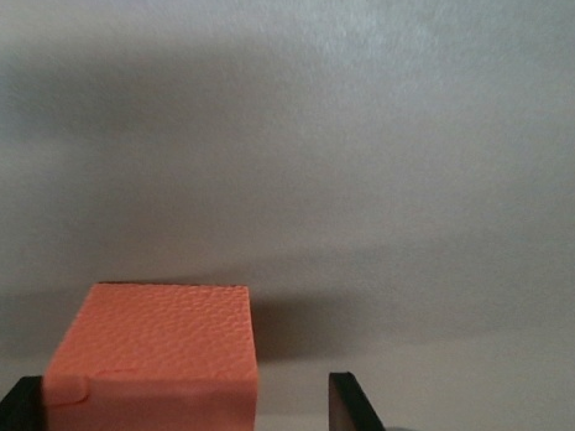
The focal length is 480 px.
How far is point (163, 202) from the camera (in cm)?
17.3
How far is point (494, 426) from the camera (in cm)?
19.7
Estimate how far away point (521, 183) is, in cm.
16.8
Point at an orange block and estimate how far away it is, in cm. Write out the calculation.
Pixel: (150, 377)
Edge pixels: (45, 391), (256, 391)
Span in the image = 256 − 45 = 211 px
Real span ≈ 5.7 cm
Depth = focal length × real span ÷ span in the image = 480 × 5.7 ÷ 211 = 13.0 cm
